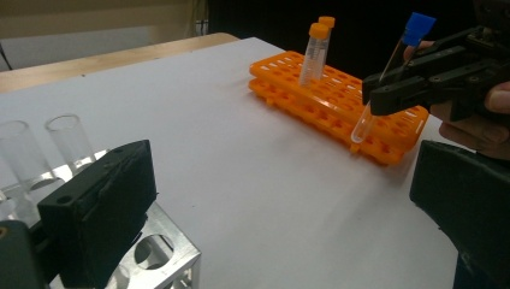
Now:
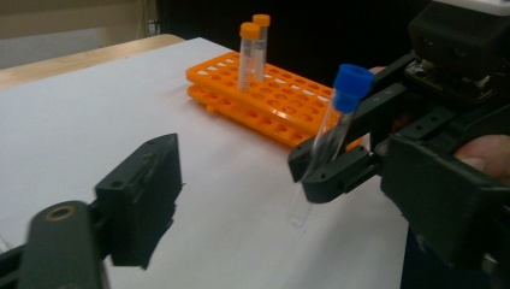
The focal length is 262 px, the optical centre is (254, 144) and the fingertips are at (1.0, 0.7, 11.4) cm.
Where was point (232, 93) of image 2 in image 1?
[293, 87]
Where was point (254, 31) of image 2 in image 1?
[323, 31]
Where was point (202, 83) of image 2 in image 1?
[264, 77]
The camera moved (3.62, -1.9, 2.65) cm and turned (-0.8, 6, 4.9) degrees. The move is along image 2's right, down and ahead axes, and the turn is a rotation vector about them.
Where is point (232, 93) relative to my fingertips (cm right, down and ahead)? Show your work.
In image 1: (293, 87)
Lens distortion: small
Without the rotation = (293, 87) rotated by (0.8, -6, -4.9) degrees = (260, 82)
Parallax in x = 260 - 232 = 28 px
Pixels from centre = 260 - 254 = 6 px
Depth = (focal length * move right - pixels from centre * move ahead) / parallax = (262 * 3.62 - 6 * 2.65) / 28 = (948.44 - 15.9) / 28 = 932.54 / 28 = 33.3 cm
Right of the camera = (x - centre x) * depth / focal length = (232 - 254) * 33.3 / 262 = -2.8 cm
Down from the camera = (y - centre y) * depth / focal length = (93 - 144) * 33.3 / 262 = -6.5 cm
From the fingertips = (right, down, depth) - fingertips = (-2.8, -6.5, 33.3) - (1.0, 0.7, 11.4) = (-3.8, -7.2, 21.9) cm
Between the fingers? no
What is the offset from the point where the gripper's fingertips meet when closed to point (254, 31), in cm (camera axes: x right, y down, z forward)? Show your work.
In image 1: (323, 31)
Lens distortion: small
Without the rotation = (323, 31) rotated by (0.8, -6, -4.9) degrees = (285, 25)
Parallax in x = 285 - 254 = 31 px
Pixels from centre = 285 - 254 = 31 px
Depth = (focal length * move right - pixels from centre * move ahead) / parallax = (262 * 3.62 - 31 * 2.65) / 31 = (948.44 - 82.15) / 31 = 866.29 / 31 = 27.9 cm
Right of the camera = (x - centre x) * depth / focal length = (254 - 254) * 27.9 / 262 = 0.0 cm
Down from the camera = (y - centre y) * depth / focal length = (31 - 144) * 27.9 / 262 = -12.0 cm
From the fingertips = (right, down, depth) - fingertips = (0.0, -12.0, 27.9) - (1.0, 0.7, 11.4) = (-1.0, -12.7, 16.5) cm
Between the fingers? no
